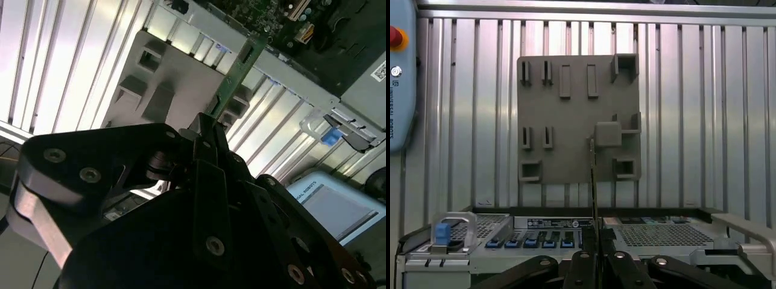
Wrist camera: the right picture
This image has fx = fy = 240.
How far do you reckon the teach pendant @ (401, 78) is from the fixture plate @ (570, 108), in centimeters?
Roughly 26.7 cm
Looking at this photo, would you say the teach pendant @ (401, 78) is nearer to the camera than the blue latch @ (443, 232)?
No
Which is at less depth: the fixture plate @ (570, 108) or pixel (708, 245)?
Pixel (708, 245)
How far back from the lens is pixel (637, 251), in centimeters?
Roughly 24.9 cm
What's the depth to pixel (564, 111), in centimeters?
Roughly 40.5 cm
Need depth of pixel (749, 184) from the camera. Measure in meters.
Roughly 0.419 m
